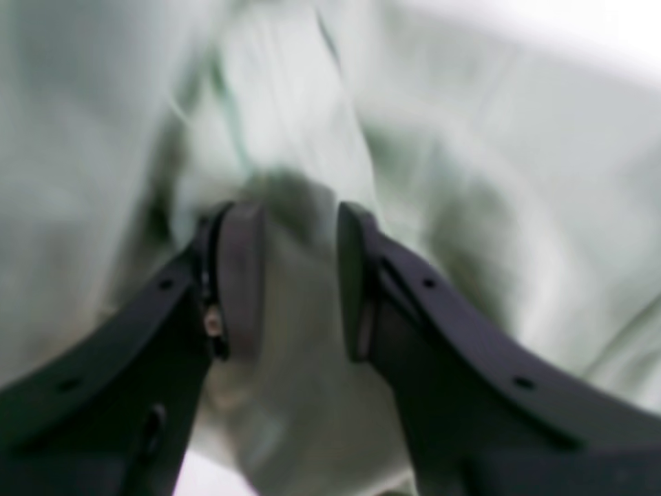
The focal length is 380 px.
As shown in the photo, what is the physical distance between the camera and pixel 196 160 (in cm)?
11.0

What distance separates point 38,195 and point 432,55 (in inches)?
5.00

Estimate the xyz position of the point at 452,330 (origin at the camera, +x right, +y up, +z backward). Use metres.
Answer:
(0.022, -0.015, -0.070)

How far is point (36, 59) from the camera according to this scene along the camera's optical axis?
0.103 metres

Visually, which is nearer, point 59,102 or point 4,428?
point 4,428

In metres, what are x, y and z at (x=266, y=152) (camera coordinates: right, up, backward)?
(-0.020, 0.029, -0.112)

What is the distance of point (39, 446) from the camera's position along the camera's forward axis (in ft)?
0.141

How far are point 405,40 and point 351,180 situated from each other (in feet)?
0.148

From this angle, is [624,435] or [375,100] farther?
[375,100]

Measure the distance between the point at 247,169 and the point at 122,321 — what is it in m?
0.059

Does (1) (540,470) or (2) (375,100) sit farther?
(2) (375,100)

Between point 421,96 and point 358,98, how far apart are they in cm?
1.9

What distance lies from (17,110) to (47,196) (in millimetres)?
27

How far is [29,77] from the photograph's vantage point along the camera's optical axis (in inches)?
4.07

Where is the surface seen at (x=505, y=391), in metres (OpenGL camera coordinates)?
(0.025, -0.021, -0.057)

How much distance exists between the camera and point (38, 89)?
104 millimetres

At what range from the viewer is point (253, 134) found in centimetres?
11.1

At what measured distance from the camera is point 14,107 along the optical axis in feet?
0.342

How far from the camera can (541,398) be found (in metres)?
0.056

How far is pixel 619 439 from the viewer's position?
0.049 meters
